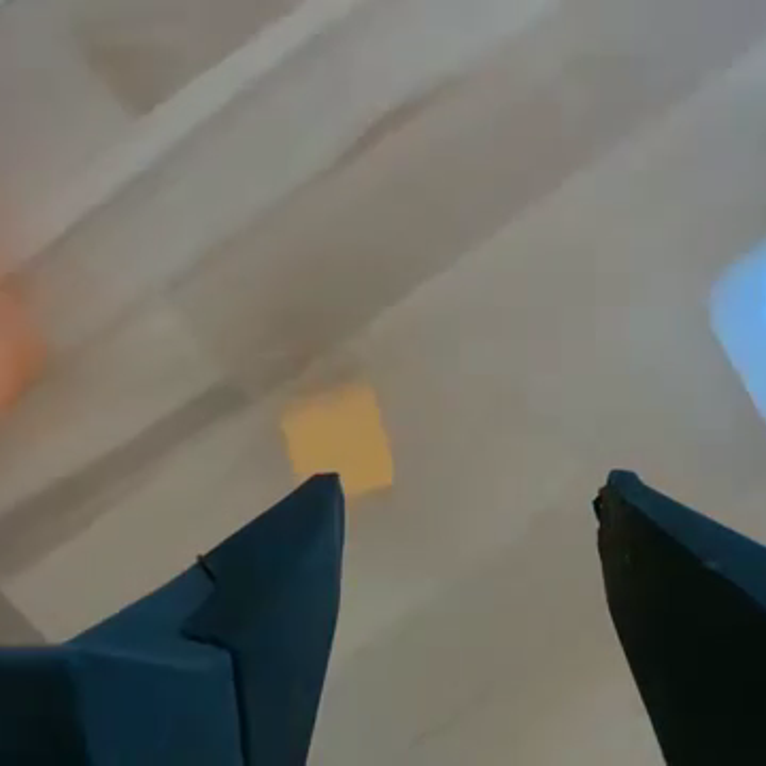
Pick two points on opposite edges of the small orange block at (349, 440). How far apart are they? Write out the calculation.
Real size ≈ 3.2 cm
Endpoints: (287, 456), (386, 431)
Apparent size = √((386 − 287)² + (456 − 431)²) = 102 px
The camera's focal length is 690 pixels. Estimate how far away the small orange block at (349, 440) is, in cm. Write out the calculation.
Depth = focal length × real size / apparent size = 690 × 3.2 / 102 = 21.6 cm
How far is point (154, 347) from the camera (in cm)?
22.9
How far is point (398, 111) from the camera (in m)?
0.23
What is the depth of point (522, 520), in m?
0.26
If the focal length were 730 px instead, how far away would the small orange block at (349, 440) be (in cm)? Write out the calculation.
Depth = focal length × real size / apparent size = 730 × 3.2 / 102 = 22.9 cm
